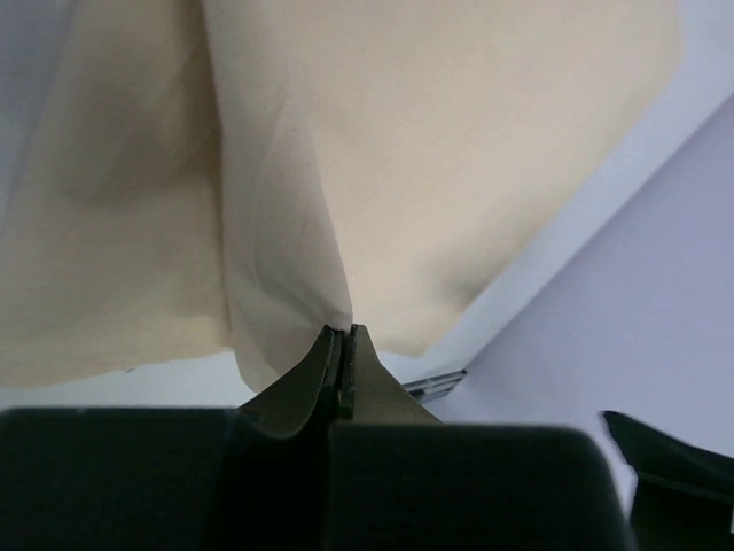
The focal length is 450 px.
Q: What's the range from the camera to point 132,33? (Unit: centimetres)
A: 13.0 centimetres.
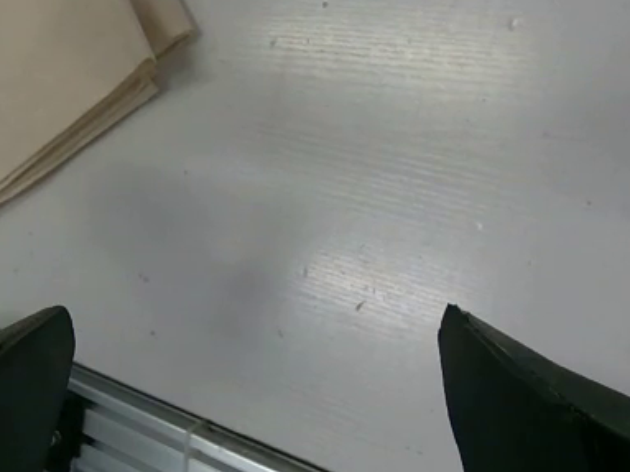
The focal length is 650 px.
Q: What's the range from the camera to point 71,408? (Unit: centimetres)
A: 49.4 centimetres.
